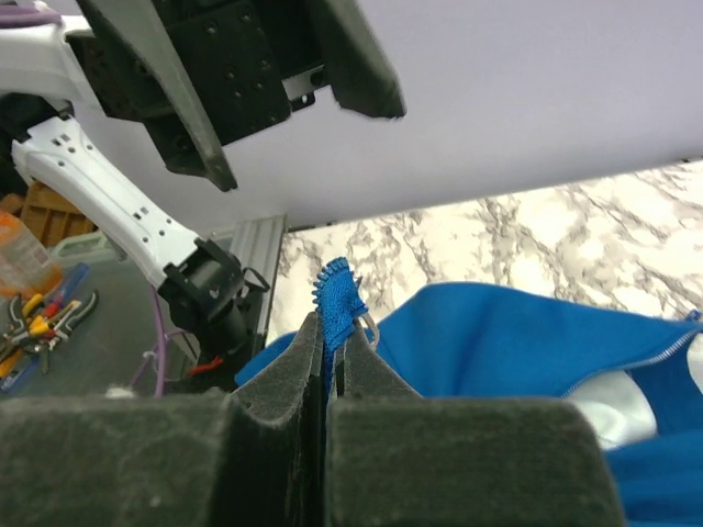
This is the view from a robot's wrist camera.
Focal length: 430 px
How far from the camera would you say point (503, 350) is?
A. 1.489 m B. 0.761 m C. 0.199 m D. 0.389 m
D
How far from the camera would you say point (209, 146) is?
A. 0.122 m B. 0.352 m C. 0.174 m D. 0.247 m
A
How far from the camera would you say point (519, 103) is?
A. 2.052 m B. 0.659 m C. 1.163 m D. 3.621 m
B
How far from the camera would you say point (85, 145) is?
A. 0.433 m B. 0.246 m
A
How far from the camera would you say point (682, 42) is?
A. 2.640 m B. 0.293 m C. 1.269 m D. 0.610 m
D
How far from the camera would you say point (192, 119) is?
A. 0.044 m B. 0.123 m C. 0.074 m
B
